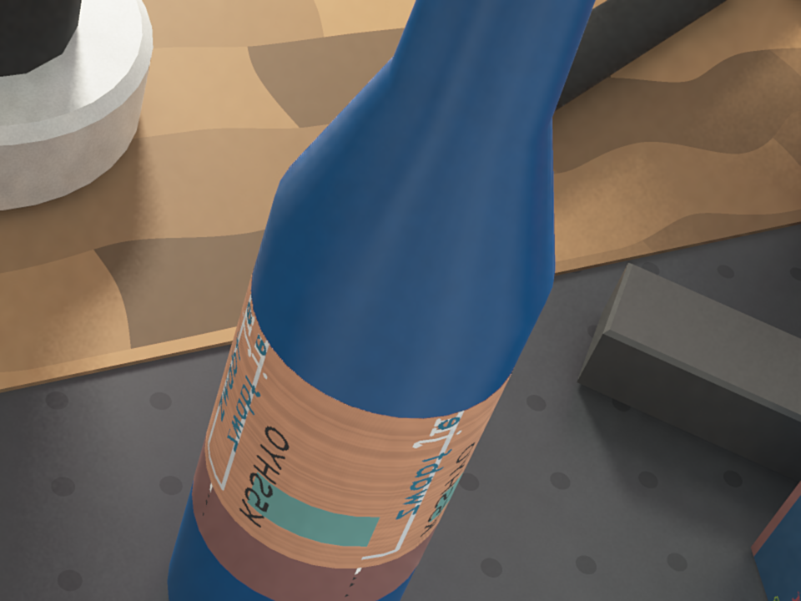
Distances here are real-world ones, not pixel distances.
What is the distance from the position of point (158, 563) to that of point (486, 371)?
13.9 cm

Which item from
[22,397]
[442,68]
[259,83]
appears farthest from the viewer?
[259,83]

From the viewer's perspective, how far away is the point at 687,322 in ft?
1.632

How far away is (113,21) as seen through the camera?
507 millimetres

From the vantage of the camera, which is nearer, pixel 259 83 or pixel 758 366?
pixel 758 366

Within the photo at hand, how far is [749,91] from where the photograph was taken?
2.079ft

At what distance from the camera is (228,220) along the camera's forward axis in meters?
0.511

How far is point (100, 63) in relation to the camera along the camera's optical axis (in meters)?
0.492

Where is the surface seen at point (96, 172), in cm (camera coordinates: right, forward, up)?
(-9.5, 50.0, 4.0)

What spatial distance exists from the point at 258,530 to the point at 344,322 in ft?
0.245

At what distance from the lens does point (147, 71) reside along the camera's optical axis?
19.77 inches

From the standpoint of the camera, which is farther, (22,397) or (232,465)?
(22,397)

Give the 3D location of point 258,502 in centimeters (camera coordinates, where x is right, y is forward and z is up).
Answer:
(-3.2, 35.7, -4.5)

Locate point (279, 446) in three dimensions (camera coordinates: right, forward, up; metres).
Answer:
(-0.026, 0.341, -0.031)

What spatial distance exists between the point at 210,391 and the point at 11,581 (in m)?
0.085

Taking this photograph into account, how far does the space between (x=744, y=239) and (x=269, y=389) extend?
28.6 centimetres

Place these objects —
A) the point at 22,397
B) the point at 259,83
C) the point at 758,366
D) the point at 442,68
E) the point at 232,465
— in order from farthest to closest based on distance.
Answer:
the point at 259,83, the point at 758,366, the point at 22,397, the point at 232,465, the point at 442,68

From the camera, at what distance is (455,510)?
1.507 feet

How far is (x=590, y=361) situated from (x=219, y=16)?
192 mm

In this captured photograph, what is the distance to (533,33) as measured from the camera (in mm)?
273

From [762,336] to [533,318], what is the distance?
20.1 centimetres

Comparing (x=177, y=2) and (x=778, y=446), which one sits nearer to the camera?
(x=778, y=446)

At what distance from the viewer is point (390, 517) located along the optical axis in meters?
0.353
